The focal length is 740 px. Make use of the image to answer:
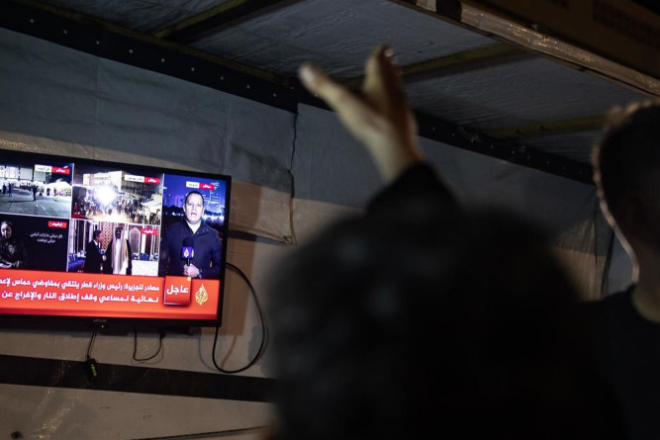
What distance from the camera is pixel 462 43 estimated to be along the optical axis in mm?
3596

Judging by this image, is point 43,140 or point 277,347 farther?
point 43,140

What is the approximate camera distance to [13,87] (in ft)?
10.9

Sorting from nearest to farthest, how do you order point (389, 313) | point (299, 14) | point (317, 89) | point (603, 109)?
point (389, 313) → point (317, 89) → point (299, 14) → point (603, 109)

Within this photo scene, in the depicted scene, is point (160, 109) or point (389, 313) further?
point (160, 109)

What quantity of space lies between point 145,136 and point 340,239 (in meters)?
3.32

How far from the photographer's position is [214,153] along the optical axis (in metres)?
3.98

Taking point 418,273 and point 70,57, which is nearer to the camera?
point 418,273

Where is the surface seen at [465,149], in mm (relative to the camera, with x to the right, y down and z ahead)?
(872, -449, 5128)

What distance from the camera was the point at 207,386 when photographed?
3.92 m

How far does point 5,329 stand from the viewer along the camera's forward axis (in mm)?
3226

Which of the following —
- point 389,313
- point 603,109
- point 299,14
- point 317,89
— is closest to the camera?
point 389,313

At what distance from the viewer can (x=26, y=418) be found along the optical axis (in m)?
3.24

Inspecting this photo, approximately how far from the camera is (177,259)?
140 inches

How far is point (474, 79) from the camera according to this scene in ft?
13.5

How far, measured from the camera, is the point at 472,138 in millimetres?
5170

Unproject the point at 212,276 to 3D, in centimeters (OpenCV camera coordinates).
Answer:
(-59, 28, 370)

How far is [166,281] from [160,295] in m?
0.07

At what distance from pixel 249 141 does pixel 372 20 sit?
3.50 feet

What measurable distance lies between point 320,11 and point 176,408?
6.81 feet

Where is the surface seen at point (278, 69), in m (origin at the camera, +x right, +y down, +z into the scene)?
(-0.29, -0.82, 4.20)

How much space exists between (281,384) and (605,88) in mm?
3854

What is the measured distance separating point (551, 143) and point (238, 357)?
2677 millimetres
